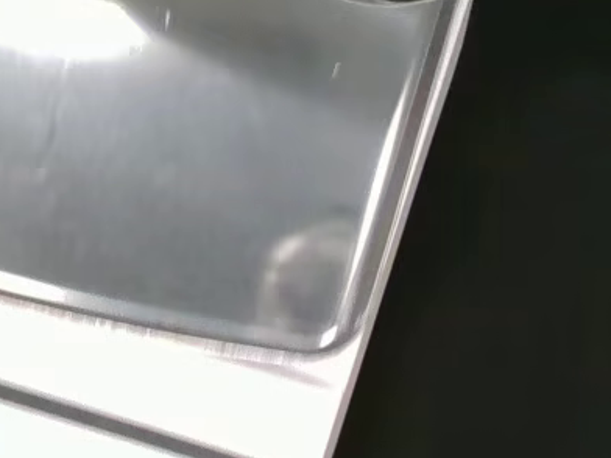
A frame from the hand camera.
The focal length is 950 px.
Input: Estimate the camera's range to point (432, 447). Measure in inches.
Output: approximately 11.2 inches
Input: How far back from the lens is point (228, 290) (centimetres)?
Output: approximately 23.7 centimetres
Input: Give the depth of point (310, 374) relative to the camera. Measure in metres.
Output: approximately 0.243 metres
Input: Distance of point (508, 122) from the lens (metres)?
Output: approximately 0.325 metres
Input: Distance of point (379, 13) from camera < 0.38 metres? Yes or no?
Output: yes
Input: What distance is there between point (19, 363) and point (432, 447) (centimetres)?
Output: approximately 12.1 centimetres
